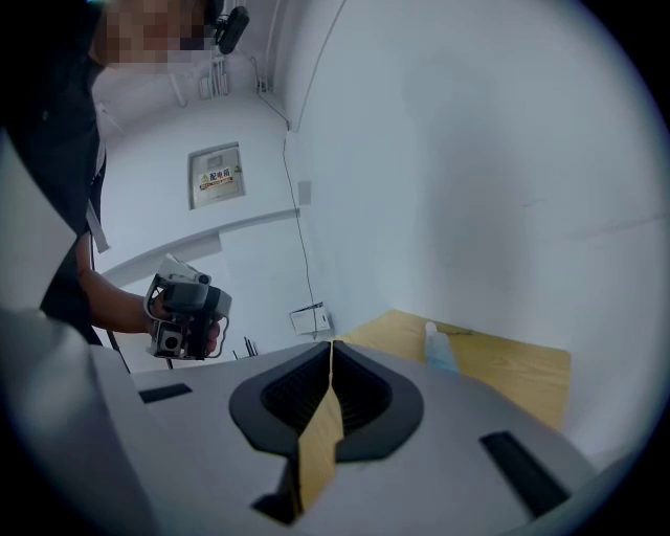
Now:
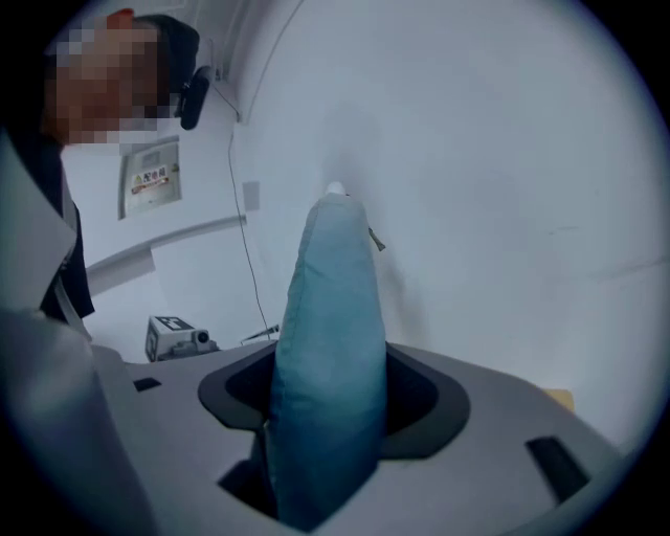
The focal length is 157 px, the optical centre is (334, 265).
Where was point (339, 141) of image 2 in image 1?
[376, 150]
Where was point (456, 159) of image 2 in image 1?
[454, 161]
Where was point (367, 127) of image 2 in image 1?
[396, 139]
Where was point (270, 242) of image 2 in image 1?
[321, 230]
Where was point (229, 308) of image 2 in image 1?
[283, 284]
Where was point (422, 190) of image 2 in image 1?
[433, 184]
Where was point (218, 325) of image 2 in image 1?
[271, 299]
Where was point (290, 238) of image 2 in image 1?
[339, 225]
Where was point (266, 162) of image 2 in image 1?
[317, 164]
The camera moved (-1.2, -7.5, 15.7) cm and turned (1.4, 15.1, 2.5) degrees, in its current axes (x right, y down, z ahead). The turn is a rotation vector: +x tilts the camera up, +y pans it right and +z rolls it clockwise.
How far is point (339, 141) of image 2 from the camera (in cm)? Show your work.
Same point in image 1: (376, 150)
Lens distortion: too large to triangulate
Estimated depth: about 36.1 cm
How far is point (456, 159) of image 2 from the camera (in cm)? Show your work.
Same point in image 1: (454, 161)
Lens distortion: too large to triangulate
Estimated depth: about 19.4 cm
